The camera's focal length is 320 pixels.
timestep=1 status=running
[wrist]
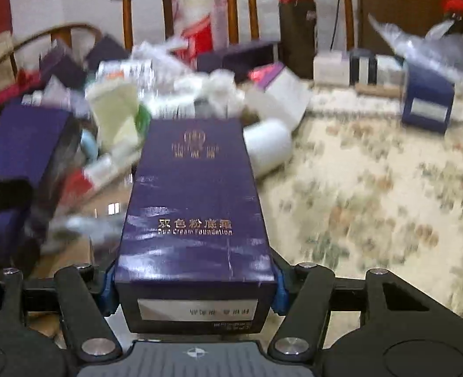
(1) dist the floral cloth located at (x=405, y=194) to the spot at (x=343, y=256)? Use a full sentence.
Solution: The real-world distance between the floral cloth located at (x=405, y=194) and the spot at (x=343, y=256) is approximately 97 mm.
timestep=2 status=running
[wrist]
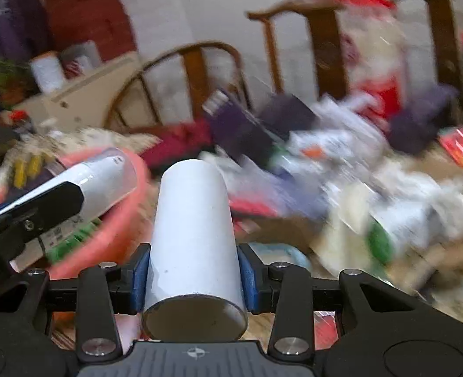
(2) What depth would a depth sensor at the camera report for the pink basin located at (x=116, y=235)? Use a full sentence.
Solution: The range from the camera to the pink basin located at (x=116, y=235) is 297 mm.
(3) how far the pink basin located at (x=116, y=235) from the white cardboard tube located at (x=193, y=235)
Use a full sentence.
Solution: The pink basin located at (x=116, y=235) and the white cardboard tube located at (x=193, y=235) sit about 204 mm from each other.
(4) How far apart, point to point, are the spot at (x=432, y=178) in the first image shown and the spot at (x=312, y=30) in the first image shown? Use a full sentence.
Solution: The distance of the spot at (x=432, y=178) in the first image shown from the spot at (x=312, y=30) in the first image shown is about 360 mm.
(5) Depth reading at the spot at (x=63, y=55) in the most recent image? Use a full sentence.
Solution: The camera's distance to the spot at (x=63, y=55) in the most recent image comes out to 1304 mm.
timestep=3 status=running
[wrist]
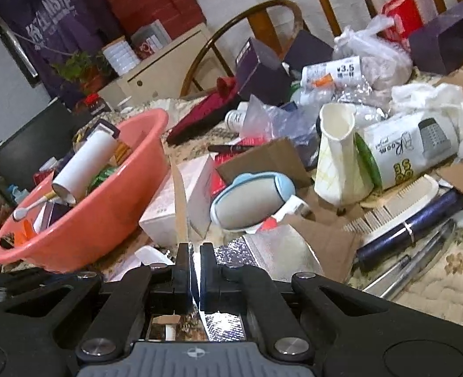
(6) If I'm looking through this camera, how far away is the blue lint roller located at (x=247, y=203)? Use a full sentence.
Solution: In camera coordinates, the blue lint roller located at (x=247, y=203) has a depth of 309 mm.
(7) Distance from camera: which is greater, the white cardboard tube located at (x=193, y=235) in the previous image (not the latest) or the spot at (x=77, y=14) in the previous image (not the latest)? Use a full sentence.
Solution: Out of the white cardboard tube located at (x=193, y=235) in the previous image (not the latest) and the spot at (x=77, y=14) in the previous image (not the latest), the one further from the camera is the spot at (x=77, y=14) in the previous image (not the latest).
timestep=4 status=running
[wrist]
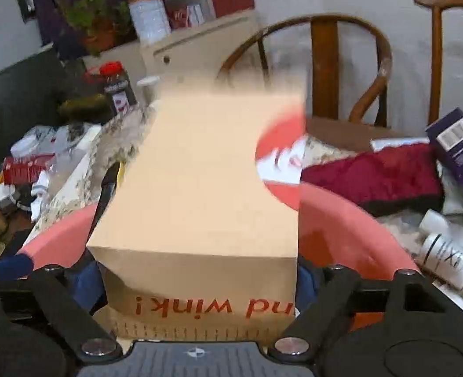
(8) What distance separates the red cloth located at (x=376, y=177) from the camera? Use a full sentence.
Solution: The distance from the camera to the red cloth located at (x=376, y=177) is 374 mm.
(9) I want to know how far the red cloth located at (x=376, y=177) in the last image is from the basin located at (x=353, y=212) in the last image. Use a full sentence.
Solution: A string stretched from the red cloth located at (x=376, y=177) in the last image to the basin located at (x=353, y=212) in the last image would measure 155 mm.
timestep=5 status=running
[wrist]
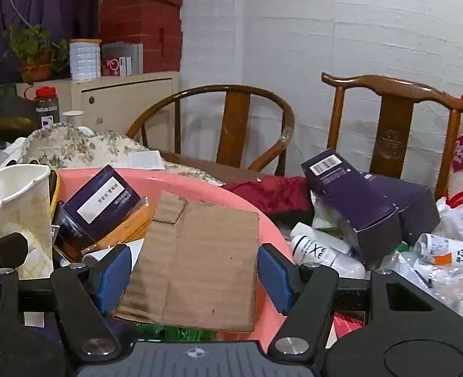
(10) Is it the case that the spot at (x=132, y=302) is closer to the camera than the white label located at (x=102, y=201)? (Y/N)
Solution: Y
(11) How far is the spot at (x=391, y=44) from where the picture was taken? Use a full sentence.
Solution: In this image, the depth of the spot at (x=391, y=44) is roughly 1123 mm.
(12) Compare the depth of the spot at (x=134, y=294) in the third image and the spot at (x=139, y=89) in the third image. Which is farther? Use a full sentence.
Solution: Of the spot at (x=134, y=294) in the third image and the spot at (x=139, y=89) in the third image, the more remote from the camera is the spot at (x=139, y=89) in the third image.
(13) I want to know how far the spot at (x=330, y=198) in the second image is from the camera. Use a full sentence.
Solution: The depth of the spot at (x=330, y=198) in the second image is 353 mm.
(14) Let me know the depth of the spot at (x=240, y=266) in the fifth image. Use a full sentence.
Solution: Seen from the camera, the spot at (x=240, y=266) in the fifth image lies at a depth of 144 mm.
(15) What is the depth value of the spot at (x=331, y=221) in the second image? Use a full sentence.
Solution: The distance from the camera to the spot at (x=331, y=221) in the second image is 349 mm.
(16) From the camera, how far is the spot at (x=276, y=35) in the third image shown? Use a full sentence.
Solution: The z-distance from the camera to the spot at (x=276, y=35) in the third image shown is 1437 mm.
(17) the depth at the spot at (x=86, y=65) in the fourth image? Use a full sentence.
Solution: The spot at (x=86, y=65) in the fourth image appears at a camera distance of 1179 mm.
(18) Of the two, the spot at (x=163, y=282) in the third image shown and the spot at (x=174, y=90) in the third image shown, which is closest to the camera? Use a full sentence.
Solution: Of the two, the spot at (x=163, y=282) in the third image shown and the spot at (x=174, y=90) in the third image shown, the one nearest the camera is the spot at (x=163, y=282) in the third image shown.
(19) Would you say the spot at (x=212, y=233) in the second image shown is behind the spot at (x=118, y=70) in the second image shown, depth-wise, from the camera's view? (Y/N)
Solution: N
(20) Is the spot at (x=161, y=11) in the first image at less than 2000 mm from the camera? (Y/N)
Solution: Y
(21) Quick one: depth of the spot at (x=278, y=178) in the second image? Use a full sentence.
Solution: Measured from the camera, the spot at (x=278, y=178) in the second image is 377 mm away.
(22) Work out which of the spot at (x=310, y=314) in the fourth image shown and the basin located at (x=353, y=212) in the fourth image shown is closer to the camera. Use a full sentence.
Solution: Depth-wise, of the spot at (x=310, y=314) in the fourth image shown and the basin located at (x=353, y=212) in the fourth image shown, the nearer is the spot at (x=310, y=314) in the fourth image shown.
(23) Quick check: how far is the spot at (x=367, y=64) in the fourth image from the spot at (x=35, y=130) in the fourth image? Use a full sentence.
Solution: A string stretched from the spot at (x=367, y=64) in the fourth image to the spot at (x=35, y=130) in the fourth image would measure 1297 mm.
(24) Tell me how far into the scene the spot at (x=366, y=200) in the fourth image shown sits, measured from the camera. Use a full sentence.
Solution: The depth of the spot at (x=366, y=200) in the fourth image shown is 358 mm.
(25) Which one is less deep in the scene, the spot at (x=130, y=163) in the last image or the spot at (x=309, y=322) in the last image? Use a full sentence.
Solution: Out of the spot at (x=130, y=163) in the last image and the spot at (x=309, y=322) in the last image, closest to the camera is the spot at (x=309, y=322) in the last image.
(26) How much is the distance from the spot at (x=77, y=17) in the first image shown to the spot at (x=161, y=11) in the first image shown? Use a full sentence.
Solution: The spot at (x=77, y=17) in the first image shown and the spot at (x=161, y=11) in the first image shown are 450 mm apart.
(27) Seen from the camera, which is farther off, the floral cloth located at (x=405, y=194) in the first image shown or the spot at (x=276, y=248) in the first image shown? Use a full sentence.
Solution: For the floral cloth located at (x=405, y=194) in the first image shown versus the spot at (x=276, y=248) in the first image shown, the deeper object is the floral cloth located at (x=405, y=194) in the first image shown.
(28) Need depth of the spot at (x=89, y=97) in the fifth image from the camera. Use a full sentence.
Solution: The camera sees the spot at (x=89, y=97) in the fifth image at a depth of 1075 mm.
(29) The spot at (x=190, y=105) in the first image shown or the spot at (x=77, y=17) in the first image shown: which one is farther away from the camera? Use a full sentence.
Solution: Between the spot at (x=190, y=105) in the first image shown and the spot at (x=77, y=17) in the first image shown, the object deeper in the scene is the spot at (x=77, y=17) in the first image shown.
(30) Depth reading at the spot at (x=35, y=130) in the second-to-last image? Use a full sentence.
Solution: The camera sees the spot at (x=35, y=130) in the second-to-last image at a depth of 1002 mm.
